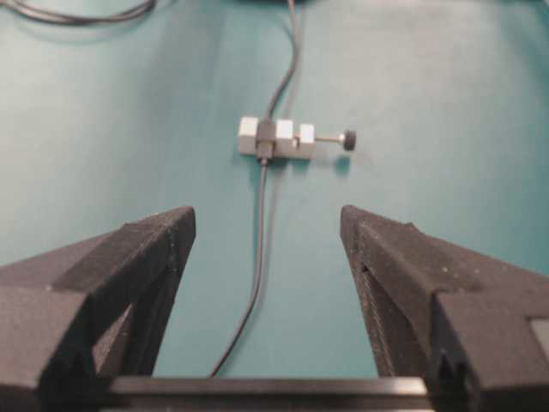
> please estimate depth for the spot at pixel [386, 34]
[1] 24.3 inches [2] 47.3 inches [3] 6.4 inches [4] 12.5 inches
1
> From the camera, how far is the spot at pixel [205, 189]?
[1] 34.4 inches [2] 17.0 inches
2
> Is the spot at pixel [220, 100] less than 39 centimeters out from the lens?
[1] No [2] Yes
1
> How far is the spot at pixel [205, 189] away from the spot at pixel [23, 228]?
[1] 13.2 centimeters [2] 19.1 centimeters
1
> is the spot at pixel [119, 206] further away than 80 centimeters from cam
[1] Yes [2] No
2
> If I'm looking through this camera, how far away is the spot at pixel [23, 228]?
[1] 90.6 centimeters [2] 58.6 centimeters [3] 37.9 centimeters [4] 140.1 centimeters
3
